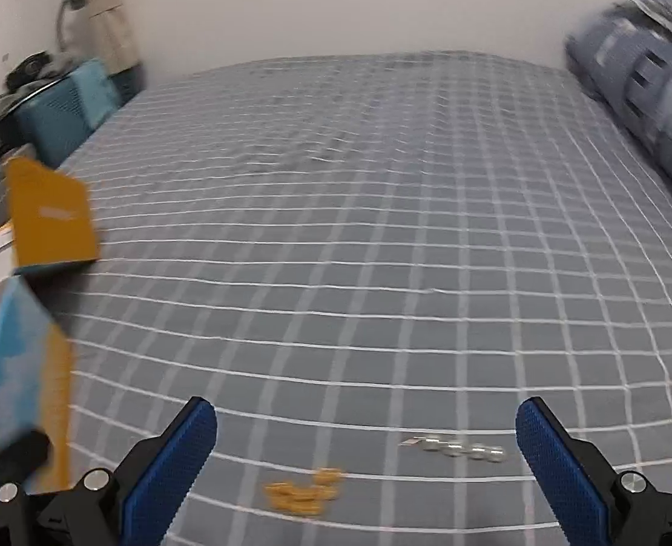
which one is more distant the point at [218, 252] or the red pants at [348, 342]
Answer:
red pants not found
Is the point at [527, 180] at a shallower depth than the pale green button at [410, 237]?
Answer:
pale green button not found
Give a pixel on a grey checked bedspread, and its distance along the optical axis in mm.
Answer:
[390, 268], 384 millimeters
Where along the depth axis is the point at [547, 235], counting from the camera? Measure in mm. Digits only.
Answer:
403
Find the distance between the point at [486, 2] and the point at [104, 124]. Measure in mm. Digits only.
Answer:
1199
